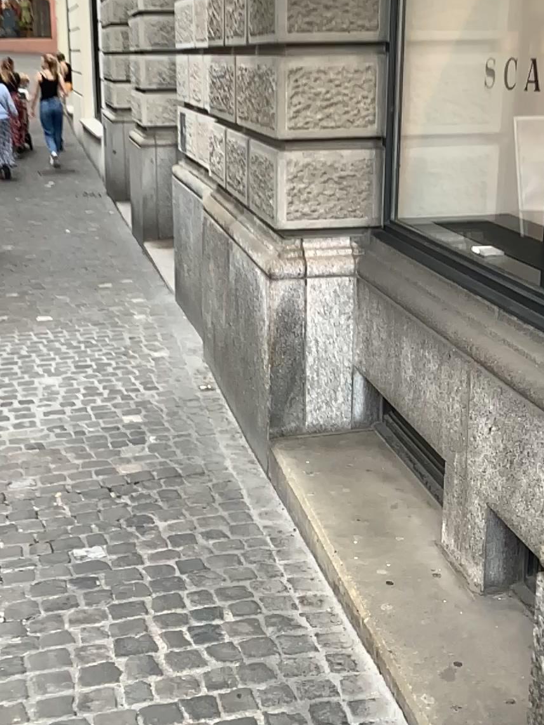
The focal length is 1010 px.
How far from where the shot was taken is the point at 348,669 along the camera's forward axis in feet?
8.15

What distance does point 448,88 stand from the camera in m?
3.59

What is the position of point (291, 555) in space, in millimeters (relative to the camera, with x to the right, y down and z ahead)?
(57, 582, 3089)

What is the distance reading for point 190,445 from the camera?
13.4 ft

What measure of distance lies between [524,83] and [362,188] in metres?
0.73

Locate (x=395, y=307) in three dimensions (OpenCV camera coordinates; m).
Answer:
(0.40, -0.18, 3.28)

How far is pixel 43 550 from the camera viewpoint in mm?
3146

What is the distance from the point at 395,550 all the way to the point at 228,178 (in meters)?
1.92

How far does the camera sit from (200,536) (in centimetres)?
324

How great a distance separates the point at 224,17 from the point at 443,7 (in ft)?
2.97

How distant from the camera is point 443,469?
2.98 meters

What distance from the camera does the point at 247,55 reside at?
374 cm

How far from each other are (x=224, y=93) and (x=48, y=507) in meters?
1.82

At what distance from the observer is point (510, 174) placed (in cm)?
379

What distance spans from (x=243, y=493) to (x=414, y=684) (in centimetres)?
134

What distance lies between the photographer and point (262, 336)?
378 centimetres

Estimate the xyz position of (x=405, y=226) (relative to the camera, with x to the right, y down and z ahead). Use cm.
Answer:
(47, -48, 359)
